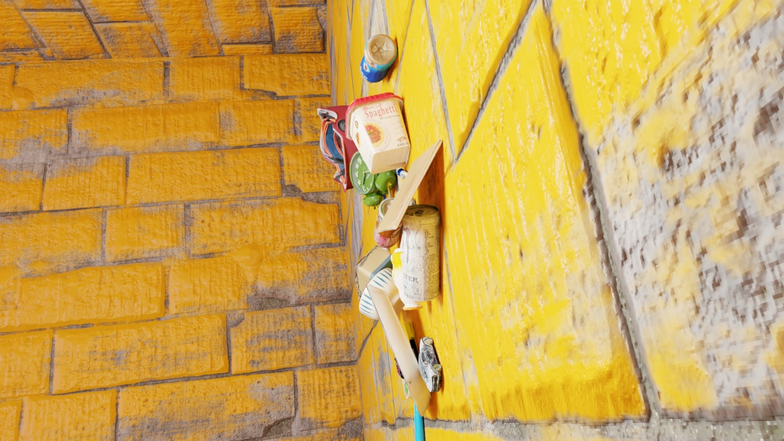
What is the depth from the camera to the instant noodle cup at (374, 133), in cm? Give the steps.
Edges: (377, 94), (377, 173)
Actual size across the line of sight: about 15.5 cm
Apparent size = 173 - 94 = 79 px
Focal length: about 560 px
Distance = focal length * actual size / apparent size = 560 * 15.5 / 79 = 109.9 cm
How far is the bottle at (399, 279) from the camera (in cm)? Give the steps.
Edges: (394, 249), (414, 310)
Actual size across the line of sight: about 11.2 cm
Apparent size = sqrt((414 - 394)^2 + (310 - 249)^2) = 64 px
Distance = focal length * actual size / apparent size = 560 * 11.2 / 64 = 98.0 cm
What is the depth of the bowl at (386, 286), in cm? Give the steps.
Edges: (382, 269), (396, 313)
Actual size across the line of sight: about 10.1 cm
Apparent size = sqrt((396 - 382)^2 + (313 - 269)^2) = 46 px
Distance = focal length * actual size / apparent size = 560 * 10.1 / 46 = 123.0 cm
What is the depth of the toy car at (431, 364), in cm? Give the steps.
Edges: (420, 339), (438, 390)
Actual size across the line of sight: about 9.4 cm
Apparent size = sqrt((438 - 420)^2 + (390 - 339)^2) = 54 px
Distance = focal length * actual size / apparent size = 560 * 9.4 / 54 = 97.5 cm
